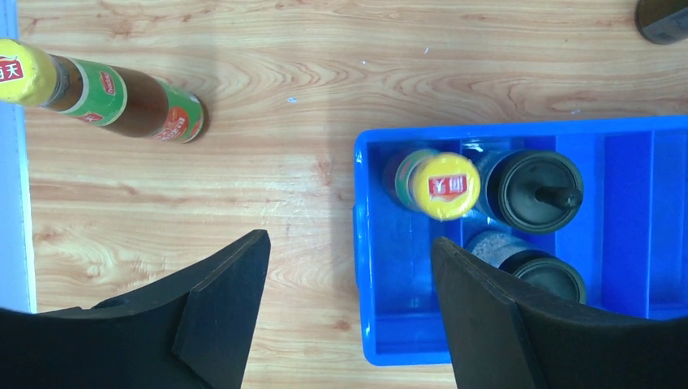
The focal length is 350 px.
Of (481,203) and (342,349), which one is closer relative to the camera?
(481,203)

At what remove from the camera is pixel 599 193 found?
35.5 centimetres

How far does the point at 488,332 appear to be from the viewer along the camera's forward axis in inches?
3.38

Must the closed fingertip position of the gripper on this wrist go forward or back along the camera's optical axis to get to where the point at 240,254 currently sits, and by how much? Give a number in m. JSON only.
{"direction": "back", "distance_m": 0.033}

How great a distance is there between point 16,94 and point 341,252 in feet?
0.916

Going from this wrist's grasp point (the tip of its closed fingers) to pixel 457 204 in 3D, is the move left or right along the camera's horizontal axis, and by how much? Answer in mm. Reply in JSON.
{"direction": "right", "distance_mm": 69}

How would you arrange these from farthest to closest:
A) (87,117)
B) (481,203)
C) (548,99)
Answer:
(548,99), (481,203), (87,117)

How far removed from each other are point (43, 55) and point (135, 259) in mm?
255

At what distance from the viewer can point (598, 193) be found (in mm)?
355

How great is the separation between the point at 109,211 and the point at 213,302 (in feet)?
1.190

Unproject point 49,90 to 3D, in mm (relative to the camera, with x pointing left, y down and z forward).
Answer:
(162, -58, 187)

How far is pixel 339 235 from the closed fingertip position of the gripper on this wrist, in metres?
0.226

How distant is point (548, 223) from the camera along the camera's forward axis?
256 millimetres

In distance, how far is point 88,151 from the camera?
0.372 m

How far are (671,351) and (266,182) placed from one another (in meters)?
0.355

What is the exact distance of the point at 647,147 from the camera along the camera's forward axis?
300mm

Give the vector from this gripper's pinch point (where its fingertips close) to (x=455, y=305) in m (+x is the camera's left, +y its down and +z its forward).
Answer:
(-0.035, 0.016, -0.037)

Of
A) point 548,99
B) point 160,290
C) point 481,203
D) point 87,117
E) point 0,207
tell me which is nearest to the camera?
point 160,290

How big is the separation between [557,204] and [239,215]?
0.294 metres

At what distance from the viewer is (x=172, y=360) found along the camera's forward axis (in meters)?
0.073

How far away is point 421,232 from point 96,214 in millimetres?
353

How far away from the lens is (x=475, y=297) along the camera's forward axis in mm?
94

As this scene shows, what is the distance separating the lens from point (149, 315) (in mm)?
65

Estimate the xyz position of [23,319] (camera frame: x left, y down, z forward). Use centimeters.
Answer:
(4.0, 1.5, 4.3)

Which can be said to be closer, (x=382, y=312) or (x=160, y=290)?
(x=160, y=290)

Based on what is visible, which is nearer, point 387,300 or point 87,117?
point 87,117

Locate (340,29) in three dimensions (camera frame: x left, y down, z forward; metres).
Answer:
(0.010, -0.172, 0.354)
